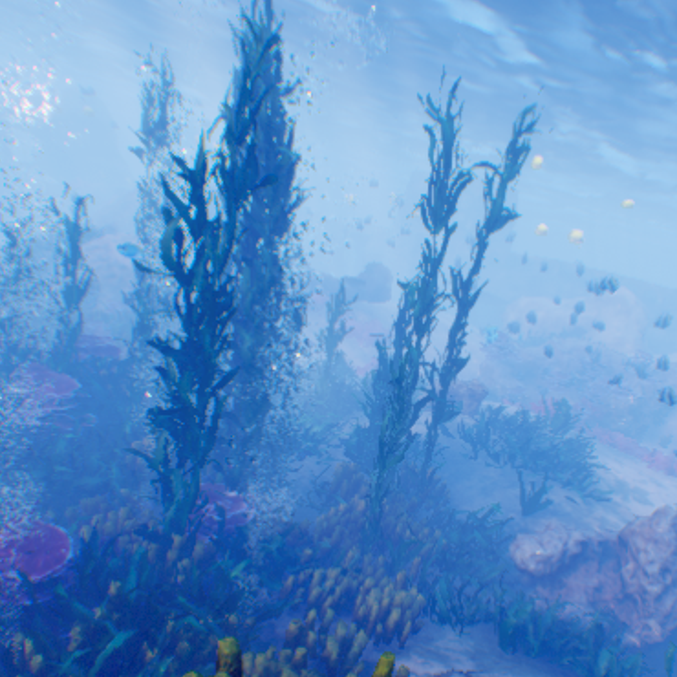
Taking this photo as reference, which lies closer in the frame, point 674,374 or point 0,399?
point 0,399

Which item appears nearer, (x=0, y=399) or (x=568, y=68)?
(x=0, y=399)

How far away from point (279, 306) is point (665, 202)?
143 feet

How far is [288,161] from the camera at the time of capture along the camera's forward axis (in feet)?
30.7

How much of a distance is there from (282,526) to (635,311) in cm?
2720

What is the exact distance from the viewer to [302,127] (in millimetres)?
56381

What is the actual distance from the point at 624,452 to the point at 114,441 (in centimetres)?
1626

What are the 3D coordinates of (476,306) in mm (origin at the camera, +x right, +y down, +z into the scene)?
(9886, -2040, 41167)

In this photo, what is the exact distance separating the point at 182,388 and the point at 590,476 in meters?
10.9

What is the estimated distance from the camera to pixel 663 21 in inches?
643

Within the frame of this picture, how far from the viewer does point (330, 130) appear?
54101mm

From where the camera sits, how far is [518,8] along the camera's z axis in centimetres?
1838

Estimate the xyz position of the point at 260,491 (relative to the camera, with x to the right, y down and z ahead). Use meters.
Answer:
(-1.56, 3.21, 12.02)

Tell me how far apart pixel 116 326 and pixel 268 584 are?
1371cm

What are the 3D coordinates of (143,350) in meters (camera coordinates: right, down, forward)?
(-3.85, 0.37, 12.64)

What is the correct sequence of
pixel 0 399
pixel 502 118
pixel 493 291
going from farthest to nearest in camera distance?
pixel 493 291 → pixel 502 118 → pixel 0 399

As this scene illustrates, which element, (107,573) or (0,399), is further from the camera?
(0,399)

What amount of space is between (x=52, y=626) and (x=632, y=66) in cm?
2235

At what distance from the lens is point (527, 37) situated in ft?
66.8

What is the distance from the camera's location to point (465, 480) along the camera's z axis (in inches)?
563

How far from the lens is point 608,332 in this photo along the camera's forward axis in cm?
2905

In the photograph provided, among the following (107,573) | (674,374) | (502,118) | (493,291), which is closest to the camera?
(107,573)

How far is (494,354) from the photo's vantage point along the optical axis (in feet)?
82.1
